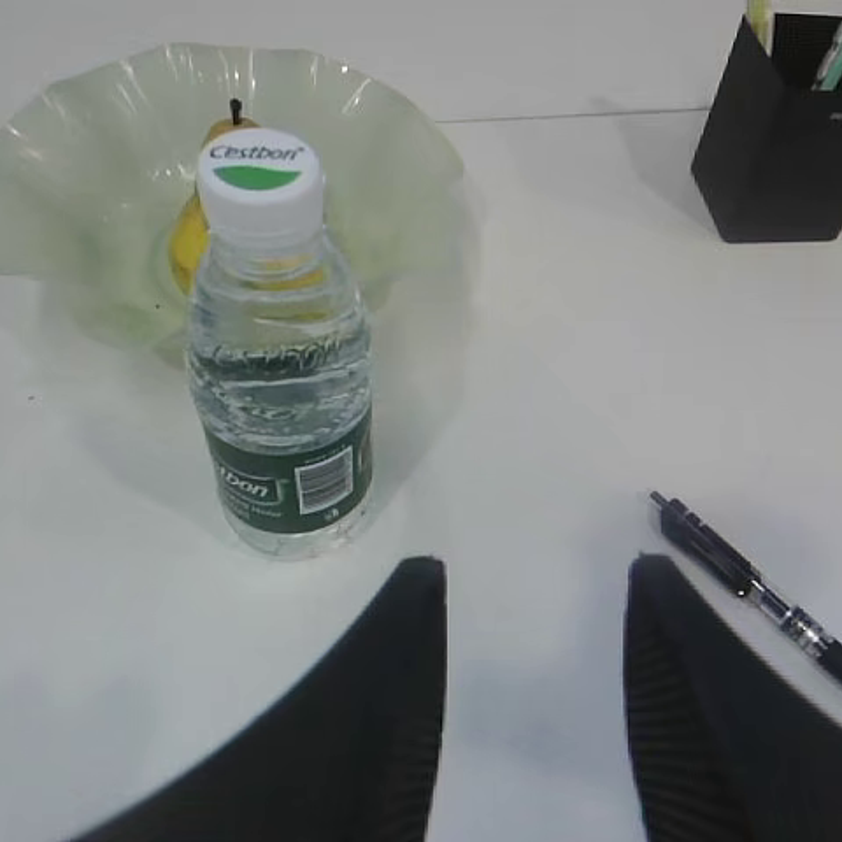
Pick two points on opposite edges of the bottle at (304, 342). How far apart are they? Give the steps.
Real size ≈ 5.3 cm
Endpoints: (190, 342), (369, 342)
Size in pixels = 369 - 190 = 179 px
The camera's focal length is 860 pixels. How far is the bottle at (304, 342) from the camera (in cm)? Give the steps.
Depth = focal length · real size / size in pixels = 860 · 5.3 / 179 = 25.5 cm
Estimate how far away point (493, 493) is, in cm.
38.1
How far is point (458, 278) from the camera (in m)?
0.462
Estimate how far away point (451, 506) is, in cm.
37.5
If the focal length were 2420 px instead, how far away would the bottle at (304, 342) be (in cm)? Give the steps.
Depth = focal length · real size / size in pixels = 2420 · 5.3 / 179 = 71.7 cm
